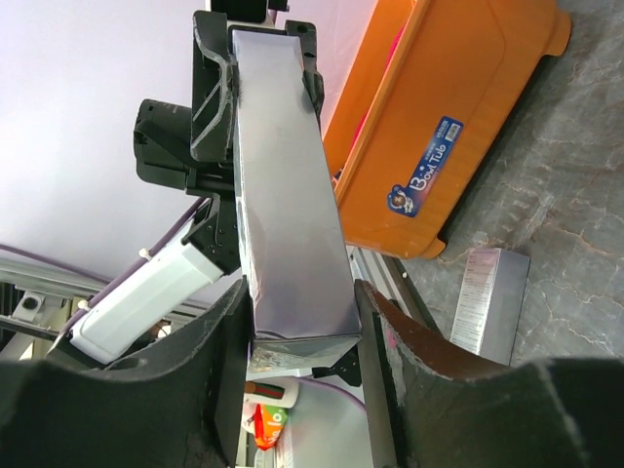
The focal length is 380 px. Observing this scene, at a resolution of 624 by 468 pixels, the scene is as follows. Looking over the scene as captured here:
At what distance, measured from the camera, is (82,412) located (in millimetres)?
42

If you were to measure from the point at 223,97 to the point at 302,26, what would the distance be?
0.112 m

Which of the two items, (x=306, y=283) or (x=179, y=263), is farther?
(x=179, y=263)

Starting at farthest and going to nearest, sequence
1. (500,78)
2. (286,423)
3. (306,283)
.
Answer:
(286,423)
(500,78)
(306,283)

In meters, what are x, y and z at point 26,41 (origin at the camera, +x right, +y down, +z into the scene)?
(-0.428, -0.292, 0.570)

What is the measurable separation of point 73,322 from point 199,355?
417 millimetres

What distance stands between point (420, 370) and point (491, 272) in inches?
12.91

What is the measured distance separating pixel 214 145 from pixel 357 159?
22.0cm

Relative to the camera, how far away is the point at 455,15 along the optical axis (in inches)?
14.08

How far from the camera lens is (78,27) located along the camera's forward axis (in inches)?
22.29

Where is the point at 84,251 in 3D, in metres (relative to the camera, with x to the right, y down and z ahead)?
(-0.442, 0.032, 0.739)

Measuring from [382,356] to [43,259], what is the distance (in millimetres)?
826

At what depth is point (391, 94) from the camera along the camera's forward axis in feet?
1.266

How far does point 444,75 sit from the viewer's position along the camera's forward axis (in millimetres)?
383

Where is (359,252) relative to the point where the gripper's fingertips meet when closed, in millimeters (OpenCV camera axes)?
(100, 13, 611)

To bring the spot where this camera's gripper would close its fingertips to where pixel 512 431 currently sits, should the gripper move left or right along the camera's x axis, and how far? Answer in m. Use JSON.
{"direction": "right", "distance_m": 0.026}

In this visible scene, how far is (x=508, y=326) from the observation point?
35.6 centimetres

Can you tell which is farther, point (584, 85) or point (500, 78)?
point (500, 78)

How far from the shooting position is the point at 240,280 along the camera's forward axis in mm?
140

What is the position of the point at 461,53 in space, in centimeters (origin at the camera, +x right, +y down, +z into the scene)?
(15.0, -18.0, 37.4)

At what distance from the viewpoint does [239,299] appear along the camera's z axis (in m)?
0.120

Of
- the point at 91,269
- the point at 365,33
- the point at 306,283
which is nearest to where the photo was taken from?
the point at 306,283

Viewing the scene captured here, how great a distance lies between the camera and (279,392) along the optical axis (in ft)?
2.802

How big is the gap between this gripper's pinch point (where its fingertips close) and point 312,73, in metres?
0.106

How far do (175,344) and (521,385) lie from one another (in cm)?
6.9

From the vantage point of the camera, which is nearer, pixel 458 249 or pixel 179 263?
pixel 179 263

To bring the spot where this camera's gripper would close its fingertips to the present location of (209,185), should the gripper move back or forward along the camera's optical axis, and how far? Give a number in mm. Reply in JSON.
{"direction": "forward", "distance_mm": 194}
